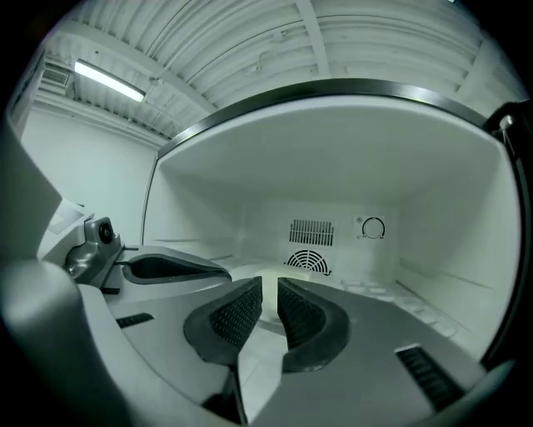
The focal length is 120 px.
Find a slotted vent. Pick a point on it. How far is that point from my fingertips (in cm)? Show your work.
Where the fingertips would meet: at (259, 273), depth ≈ 10.7 cm
Slotted vent: at (306, 232), depth ≈ 26.2 cm
Ahead = object depth - fingertip depth = 26.2 - 10.7 = 15.5 cm
Right of the fingertips ≈ 9.1 cm
Down from the fingertips ≈ -1.4 cm
Distance = √(ahead² + right² + down²) = √(15.5² + 9.1² + (-1.4)²) = 18.0 cm
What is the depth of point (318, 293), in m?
0.069
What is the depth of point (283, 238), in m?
0.281
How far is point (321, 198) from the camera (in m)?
0.240
